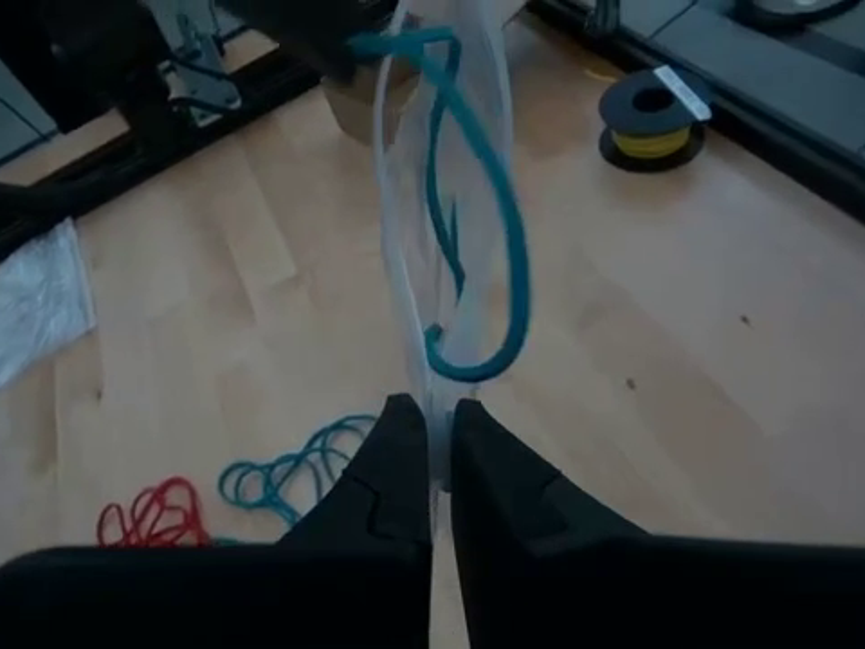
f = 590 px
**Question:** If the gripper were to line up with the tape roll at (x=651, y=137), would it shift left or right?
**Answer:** right

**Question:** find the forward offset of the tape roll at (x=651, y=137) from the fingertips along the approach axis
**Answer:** 30.1 centimetres

